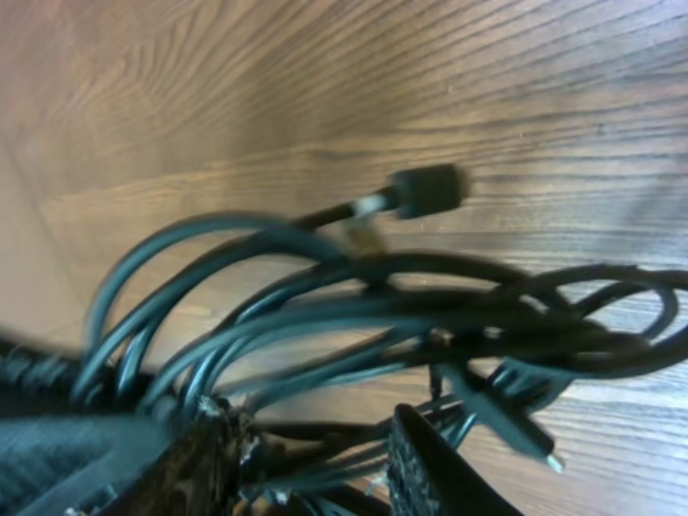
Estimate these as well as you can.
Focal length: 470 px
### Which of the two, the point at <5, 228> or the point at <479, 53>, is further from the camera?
the point at <5, 228>

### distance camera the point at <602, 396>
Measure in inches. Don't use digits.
eleven inches

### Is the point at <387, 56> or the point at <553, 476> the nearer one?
the point at <387, 56>

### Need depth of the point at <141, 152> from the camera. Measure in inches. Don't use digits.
twenty inches

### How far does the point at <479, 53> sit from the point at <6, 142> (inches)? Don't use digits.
thirty-three inches

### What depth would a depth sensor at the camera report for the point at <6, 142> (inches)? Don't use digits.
thirty inches

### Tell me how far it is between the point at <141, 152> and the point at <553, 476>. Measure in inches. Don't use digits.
nineteen inches

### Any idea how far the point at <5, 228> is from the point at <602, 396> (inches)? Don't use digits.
thirty-six inches

